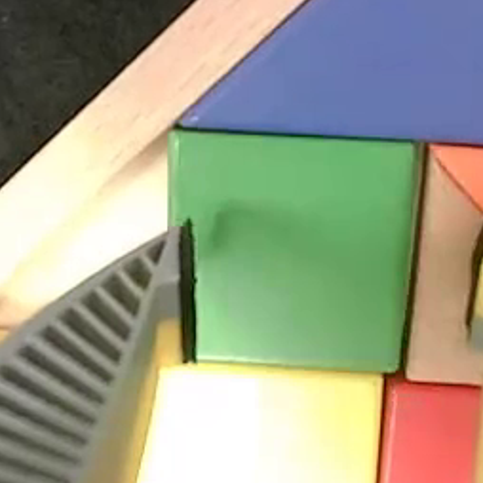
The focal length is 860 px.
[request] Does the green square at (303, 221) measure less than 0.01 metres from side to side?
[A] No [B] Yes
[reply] [A]
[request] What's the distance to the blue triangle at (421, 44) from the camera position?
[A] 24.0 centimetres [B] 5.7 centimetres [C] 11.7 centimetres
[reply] [C]
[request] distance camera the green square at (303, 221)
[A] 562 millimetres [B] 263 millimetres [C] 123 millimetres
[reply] [C]
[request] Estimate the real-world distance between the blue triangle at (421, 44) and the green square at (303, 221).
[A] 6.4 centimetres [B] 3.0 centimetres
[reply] [B]
